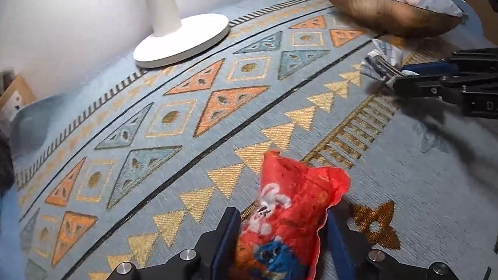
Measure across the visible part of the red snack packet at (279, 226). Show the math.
True size ≈ 3.8 cm
Edges: (248, 216), (320, 240)
Apparent size = √((320 − 248)² + (240 − 216)²) = 76 px
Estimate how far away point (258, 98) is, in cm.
19.6
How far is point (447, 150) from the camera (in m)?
0.151
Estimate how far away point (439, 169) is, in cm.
14.2
